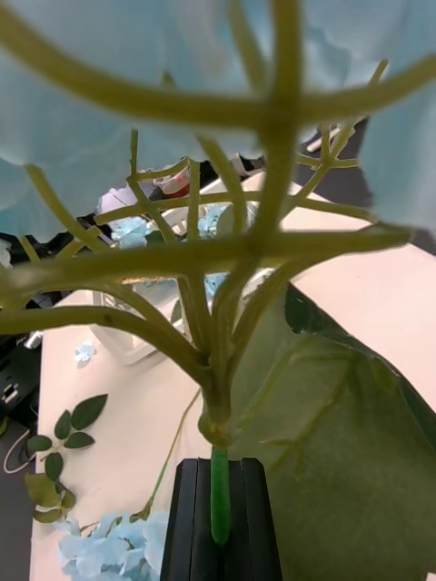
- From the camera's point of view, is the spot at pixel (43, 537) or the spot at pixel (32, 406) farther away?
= spot at pixel (32, 406)
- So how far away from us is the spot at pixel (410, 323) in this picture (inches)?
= 19.0
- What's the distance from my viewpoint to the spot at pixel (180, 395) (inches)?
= 22.6
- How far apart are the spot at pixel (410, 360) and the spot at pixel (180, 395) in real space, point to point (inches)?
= 13.3
